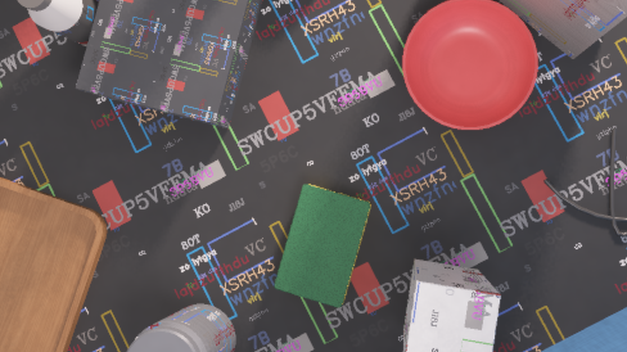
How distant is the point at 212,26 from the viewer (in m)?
0.78

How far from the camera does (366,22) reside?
826 millimetres

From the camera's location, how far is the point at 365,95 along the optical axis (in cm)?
82.4

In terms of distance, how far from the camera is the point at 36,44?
34.27 inches

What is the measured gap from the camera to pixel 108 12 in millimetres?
797

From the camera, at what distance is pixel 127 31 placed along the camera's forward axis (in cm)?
79.4

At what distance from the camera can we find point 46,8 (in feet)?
2.43

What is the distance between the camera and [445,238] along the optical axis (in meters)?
0.81

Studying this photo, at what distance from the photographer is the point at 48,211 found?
861 mm
